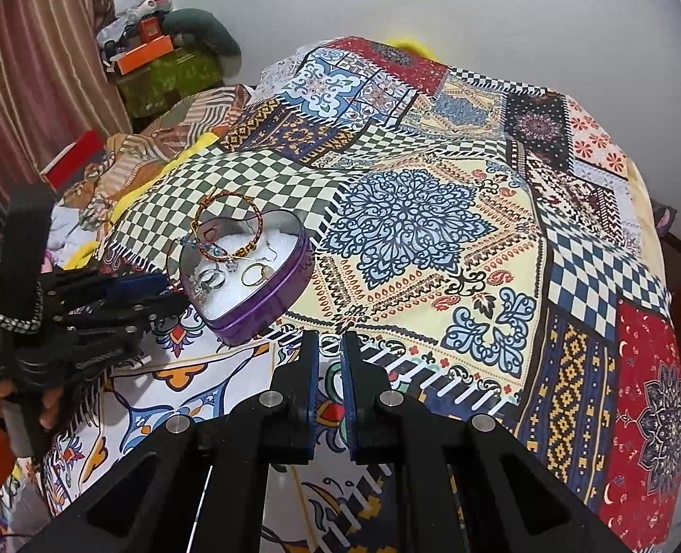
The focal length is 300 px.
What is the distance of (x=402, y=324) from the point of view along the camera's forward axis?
15.8 cm

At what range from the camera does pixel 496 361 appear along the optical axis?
139mm

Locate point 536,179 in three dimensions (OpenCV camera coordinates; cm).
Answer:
(23.2, -11.2, 28.1)

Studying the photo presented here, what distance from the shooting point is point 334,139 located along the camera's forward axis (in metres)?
0.379

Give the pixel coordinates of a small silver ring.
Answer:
(329, 345)

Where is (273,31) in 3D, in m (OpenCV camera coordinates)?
(-0.310, -1.196, 1.058)

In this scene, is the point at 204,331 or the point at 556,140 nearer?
the point at 204,331

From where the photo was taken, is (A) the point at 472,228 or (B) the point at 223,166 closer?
(A) the point at 472,228

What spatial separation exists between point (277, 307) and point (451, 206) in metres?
0.157

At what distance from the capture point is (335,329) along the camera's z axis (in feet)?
0.579

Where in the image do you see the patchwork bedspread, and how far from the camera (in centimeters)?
(430, 219), 21.8 centimeters

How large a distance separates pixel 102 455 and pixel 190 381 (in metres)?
0.093

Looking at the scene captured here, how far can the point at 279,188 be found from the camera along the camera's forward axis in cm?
27.3

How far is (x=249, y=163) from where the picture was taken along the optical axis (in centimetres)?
30.1

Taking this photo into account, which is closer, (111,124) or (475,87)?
(475,87)

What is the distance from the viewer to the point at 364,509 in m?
0.102

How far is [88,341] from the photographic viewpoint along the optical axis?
0.403ft

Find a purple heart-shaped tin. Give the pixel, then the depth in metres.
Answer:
(281,296), 0.194 metres

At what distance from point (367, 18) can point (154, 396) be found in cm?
141.4

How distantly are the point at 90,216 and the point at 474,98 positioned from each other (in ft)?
3.019
